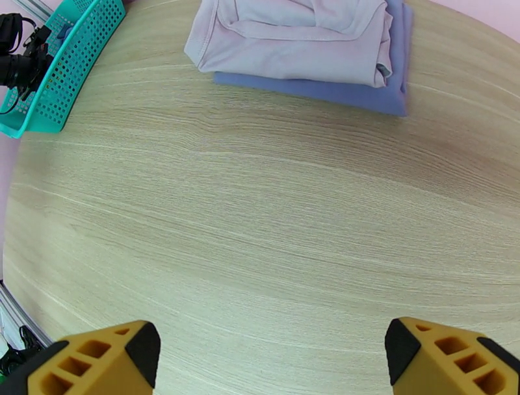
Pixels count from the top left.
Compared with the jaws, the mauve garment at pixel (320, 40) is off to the right.
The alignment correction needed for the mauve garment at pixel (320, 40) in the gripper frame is 5.0 centimetres right and 12.4 centimetres up.
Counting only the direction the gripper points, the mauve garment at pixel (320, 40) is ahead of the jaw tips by 22.6 centimetres.
